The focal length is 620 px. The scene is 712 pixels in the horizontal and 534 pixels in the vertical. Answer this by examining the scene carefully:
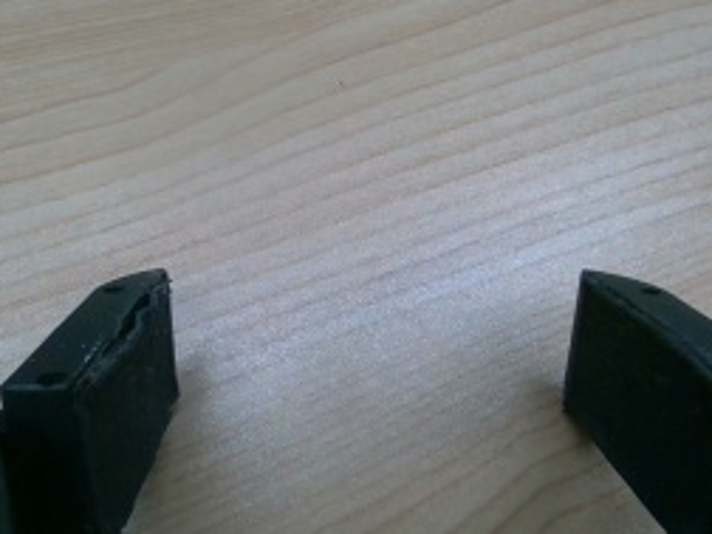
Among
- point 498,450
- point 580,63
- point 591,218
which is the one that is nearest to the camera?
point 498,450

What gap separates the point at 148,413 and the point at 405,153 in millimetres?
79

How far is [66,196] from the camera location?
0.123 m

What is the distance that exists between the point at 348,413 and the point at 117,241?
0.057 m

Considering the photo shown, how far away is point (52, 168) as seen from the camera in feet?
0.415

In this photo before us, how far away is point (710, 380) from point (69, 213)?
112mm

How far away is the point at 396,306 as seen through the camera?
114mm

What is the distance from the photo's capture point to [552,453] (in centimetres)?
10.2

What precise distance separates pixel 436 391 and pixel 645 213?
0.195 feet

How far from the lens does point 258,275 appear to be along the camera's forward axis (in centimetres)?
11.6

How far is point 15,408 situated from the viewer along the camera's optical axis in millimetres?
61

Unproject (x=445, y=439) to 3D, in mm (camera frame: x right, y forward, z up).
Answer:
(14, 102, -29)

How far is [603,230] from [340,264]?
2.09 inches

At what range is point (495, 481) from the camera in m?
0.099

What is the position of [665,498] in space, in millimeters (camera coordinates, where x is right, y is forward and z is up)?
(34, 70, -26)

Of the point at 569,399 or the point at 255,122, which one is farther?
the point at 255,122

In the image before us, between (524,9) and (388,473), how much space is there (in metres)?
0.122

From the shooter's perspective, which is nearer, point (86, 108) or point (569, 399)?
point (569, 399)

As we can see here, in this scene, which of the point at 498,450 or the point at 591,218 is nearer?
the point at 498,450

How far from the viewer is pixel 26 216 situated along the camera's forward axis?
0.120 meters

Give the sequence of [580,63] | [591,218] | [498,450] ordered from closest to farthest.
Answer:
1. [498,450]
2. [591,218]
3. [580,63]

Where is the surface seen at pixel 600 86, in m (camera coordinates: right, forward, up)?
(0.056, 0.147, 0.042)

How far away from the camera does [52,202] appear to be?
0.122m
